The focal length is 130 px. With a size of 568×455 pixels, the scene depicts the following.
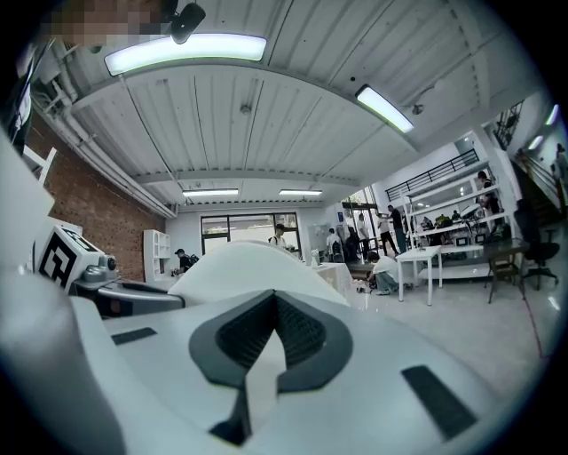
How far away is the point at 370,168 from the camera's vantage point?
2.889 m

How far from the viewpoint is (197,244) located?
3663 mm

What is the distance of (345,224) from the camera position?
16.330 ft

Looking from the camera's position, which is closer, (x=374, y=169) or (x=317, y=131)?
(x=317, y=131)

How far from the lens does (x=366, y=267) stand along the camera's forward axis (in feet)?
10.348

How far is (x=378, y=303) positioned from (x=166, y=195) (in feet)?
16.863

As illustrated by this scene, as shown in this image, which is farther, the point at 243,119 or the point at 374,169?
the point at 374,169

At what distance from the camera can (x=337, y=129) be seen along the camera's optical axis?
1.722 m

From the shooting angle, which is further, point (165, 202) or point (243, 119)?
point (165, 202)

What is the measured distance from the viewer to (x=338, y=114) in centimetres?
143.9

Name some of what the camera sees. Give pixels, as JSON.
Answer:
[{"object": "cushion", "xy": [244, 267]}]

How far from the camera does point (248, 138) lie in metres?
1.796

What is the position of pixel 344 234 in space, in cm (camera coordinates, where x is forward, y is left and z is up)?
(489.8, -266.1, -26.4)

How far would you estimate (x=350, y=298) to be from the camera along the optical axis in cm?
220.5

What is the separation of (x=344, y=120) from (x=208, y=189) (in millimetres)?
2691

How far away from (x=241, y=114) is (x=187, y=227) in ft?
11.576

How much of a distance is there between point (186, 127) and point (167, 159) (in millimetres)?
820

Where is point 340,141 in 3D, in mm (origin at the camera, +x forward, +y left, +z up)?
(1997, -1121, 1505)
